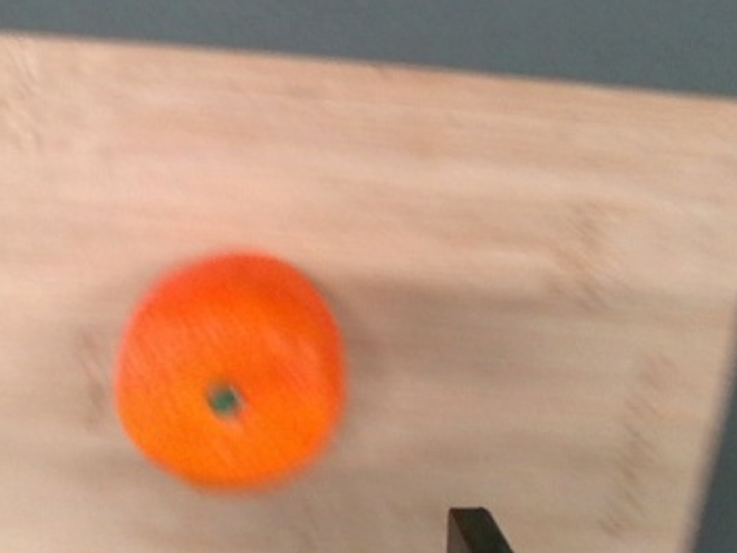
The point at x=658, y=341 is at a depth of 283 millimeters.
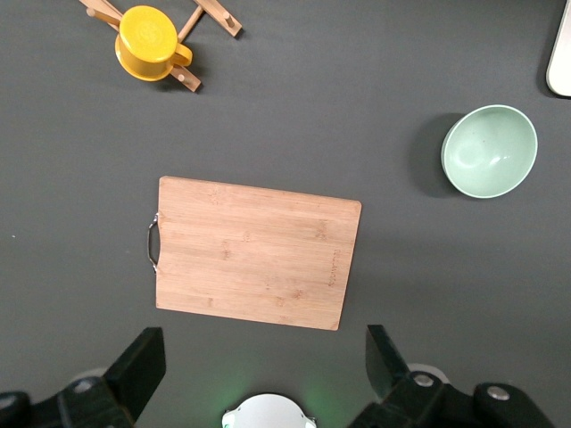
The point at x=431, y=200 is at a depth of 572 millimeters.
